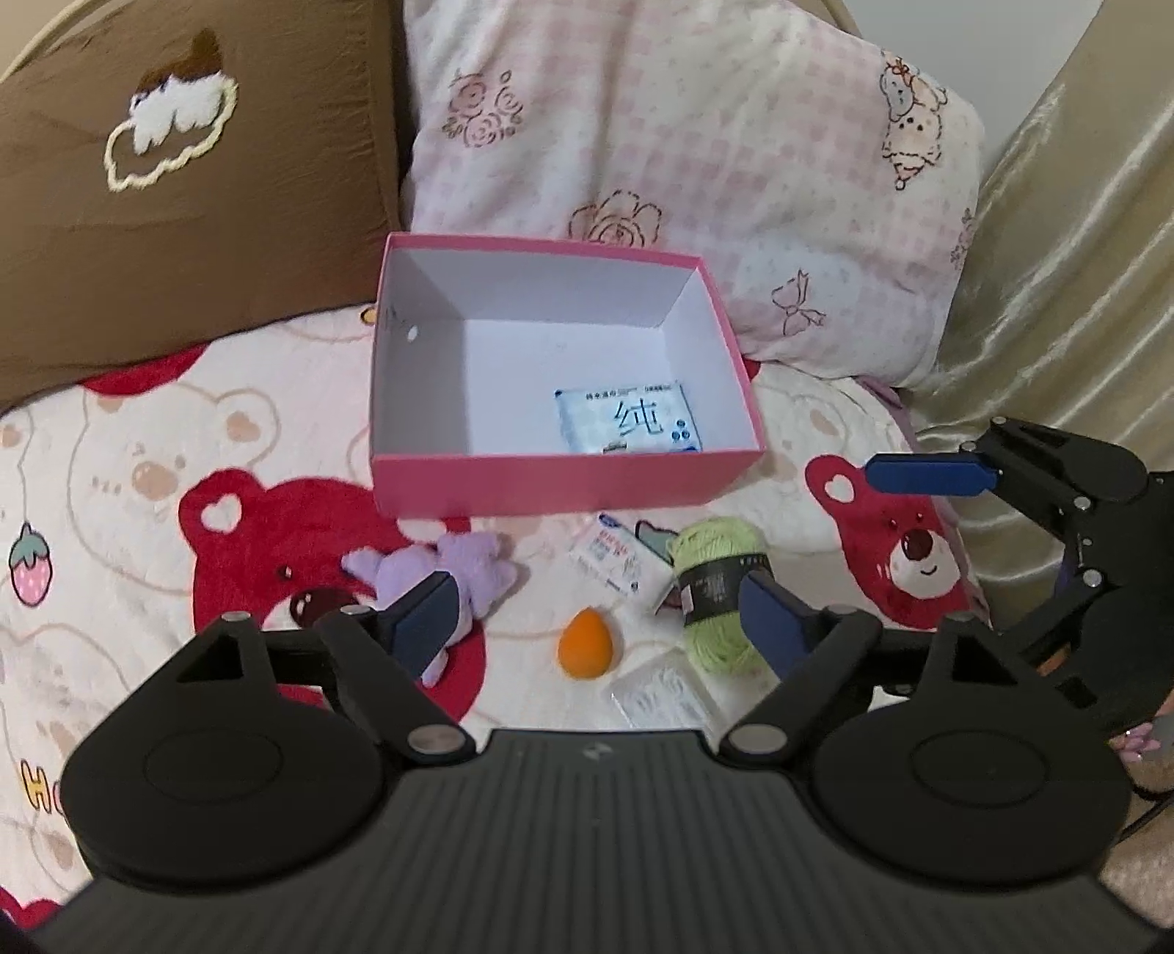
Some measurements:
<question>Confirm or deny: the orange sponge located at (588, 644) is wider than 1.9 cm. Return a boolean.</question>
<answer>True</answer>
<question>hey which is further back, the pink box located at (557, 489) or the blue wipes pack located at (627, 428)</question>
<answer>The blue wipes pack, by depth.</answer>
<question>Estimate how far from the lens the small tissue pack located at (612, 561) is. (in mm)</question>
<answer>430 mm, roughly.</answer>
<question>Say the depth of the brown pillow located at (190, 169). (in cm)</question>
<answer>31.5 cm or so.</answer>
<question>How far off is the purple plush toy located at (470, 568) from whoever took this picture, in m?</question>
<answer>0.385 m or so.</answer>
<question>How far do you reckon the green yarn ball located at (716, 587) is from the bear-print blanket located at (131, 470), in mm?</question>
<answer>Close to 517 mm.</answer>
